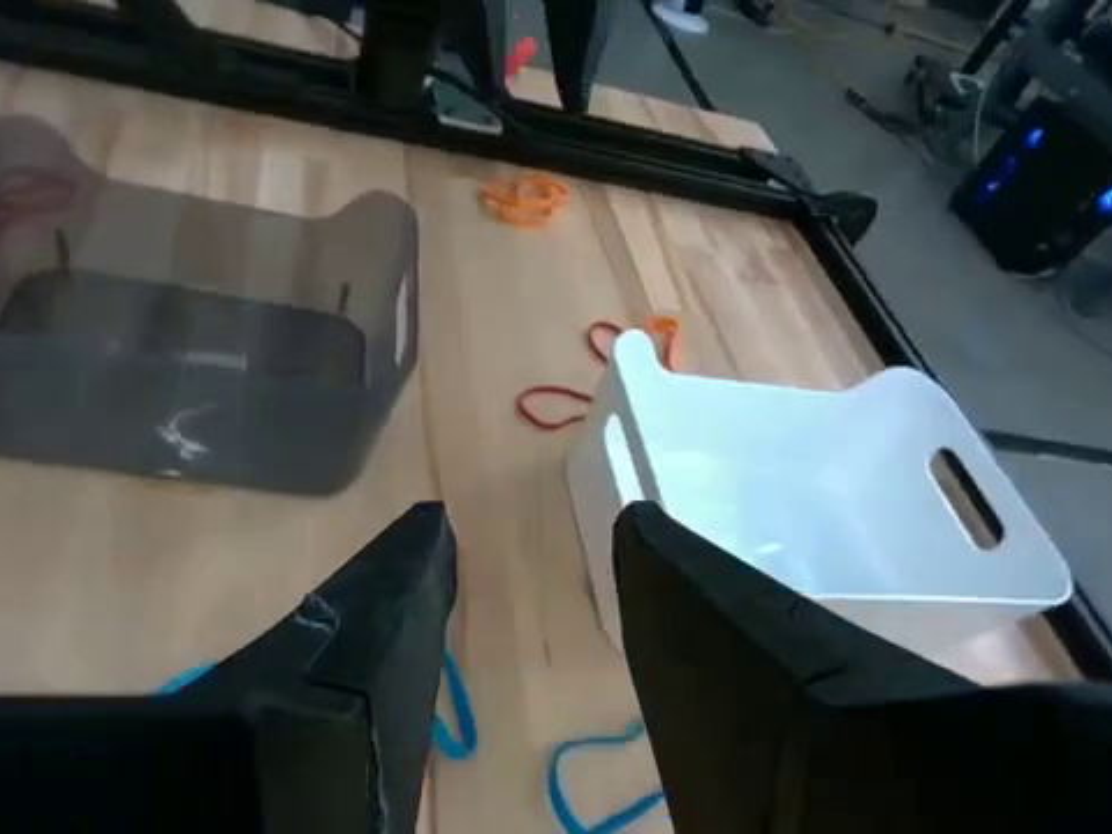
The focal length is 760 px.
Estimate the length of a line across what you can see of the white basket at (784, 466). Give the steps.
True size ≈ 21.1 cm
Opposite edges: (570, 487), (1019, 497)
Size in pixels = √((1019 − 570)² + (497 − 487)²) = 449 px
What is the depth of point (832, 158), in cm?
322.7
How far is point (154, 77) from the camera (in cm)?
51.5
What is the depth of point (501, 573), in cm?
34.2
